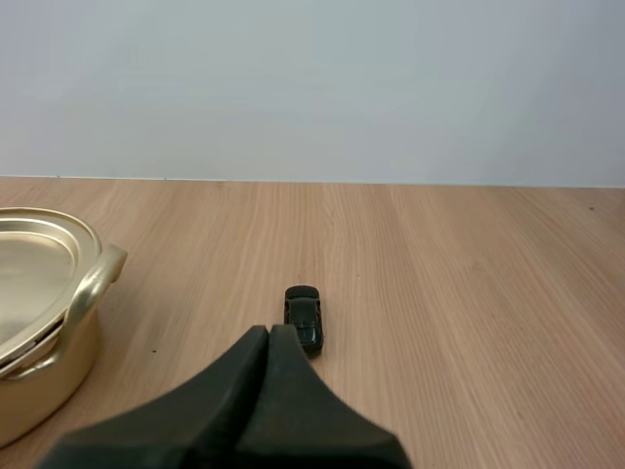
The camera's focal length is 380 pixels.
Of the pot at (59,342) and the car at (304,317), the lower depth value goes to the pot.
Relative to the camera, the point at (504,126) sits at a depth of 45 cm.
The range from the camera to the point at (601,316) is 31 cm.
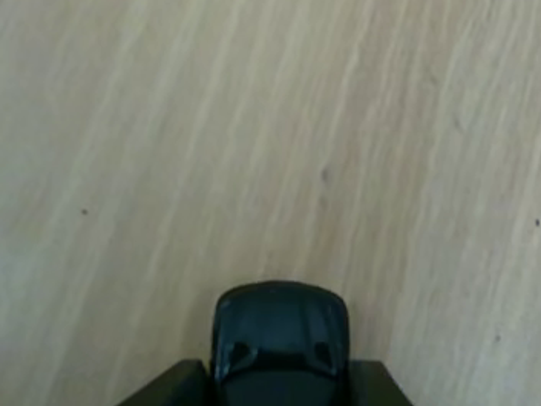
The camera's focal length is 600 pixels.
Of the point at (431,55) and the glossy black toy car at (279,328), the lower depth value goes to the glossy black toy car at (279,328).
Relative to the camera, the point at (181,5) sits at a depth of 15 cm.
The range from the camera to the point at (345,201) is 14 cm.
